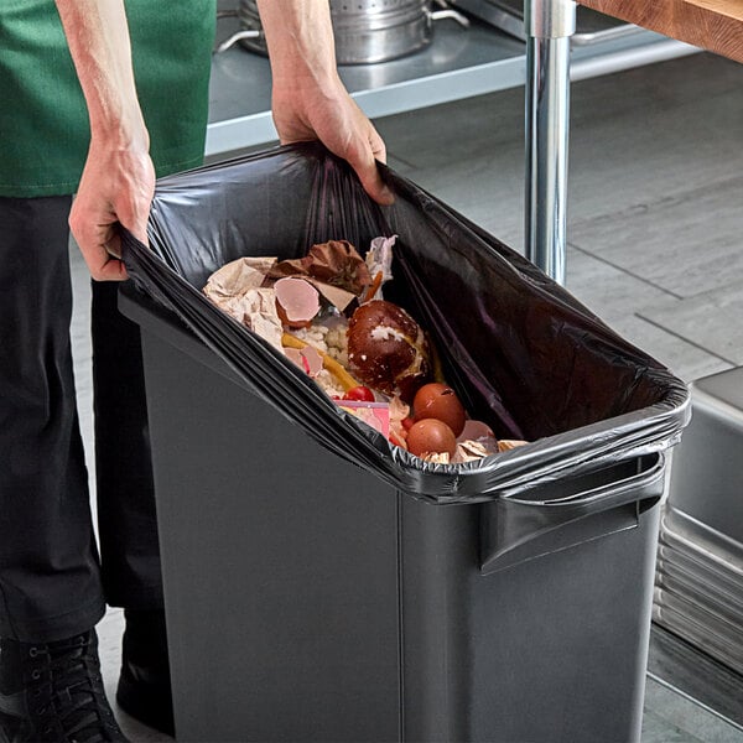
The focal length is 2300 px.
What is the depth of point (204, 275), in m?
2.23
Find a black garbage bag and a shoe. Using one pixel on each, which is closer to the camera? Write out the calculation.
Black garbage bag: pixel (446, 292), depth: about 217.8 cm
Shoe: pixel (146, 671), depth: about 248.0 cm
Compare the depths: 217.8 < 248.0
Closer: black garbage bag
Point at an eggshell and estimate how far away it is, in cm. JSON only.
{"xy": [440, 405], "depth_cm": 209.0}
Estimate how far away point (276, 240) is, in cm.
226.9
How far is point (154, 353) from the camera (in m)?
2.11
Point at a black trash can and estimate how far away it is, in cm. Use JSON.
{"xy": [383, 524], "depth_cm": 191.1}
